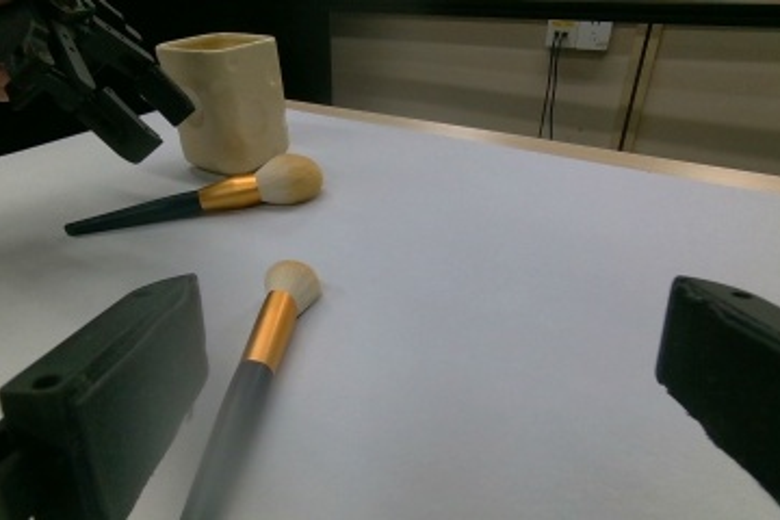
Toward the gold ferrule at (274, 326), the cream ceramic cup at (219, 66) must move in the image in this vertical direction: down.
For the cream ceramic cup at (219, 66) to be centred across the width of the image, it must move to the right.
the gold ferrule at (274, 326) is the destination; in depth from the camera, the cream ceramic cup at (219, 66) goes closer
the gold ferrule at (274, 326) is the destination; in depth from the camera, the brush at (287, 180) goes closer
